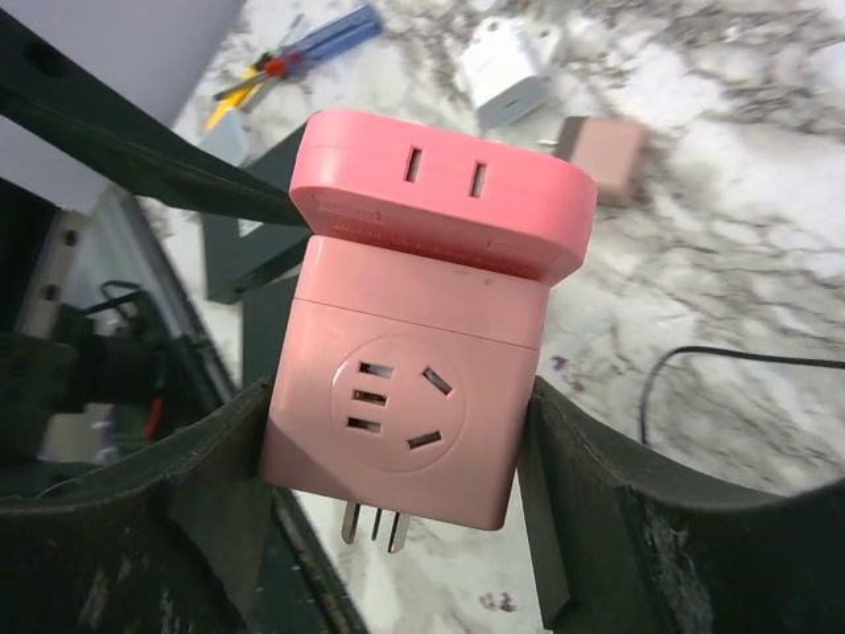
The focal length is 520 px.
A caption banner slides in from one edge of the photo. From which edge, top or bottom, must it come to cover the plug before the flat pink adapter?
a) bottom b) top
a
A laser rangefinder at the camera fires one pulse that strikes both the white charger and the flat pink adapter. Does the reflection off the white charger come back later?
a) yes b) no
a
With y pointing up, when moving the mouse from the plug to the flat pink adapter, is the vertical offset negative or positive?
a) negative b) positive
b
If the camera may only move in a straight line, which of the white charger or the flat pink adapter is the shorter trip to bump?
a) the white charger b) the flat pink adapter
b
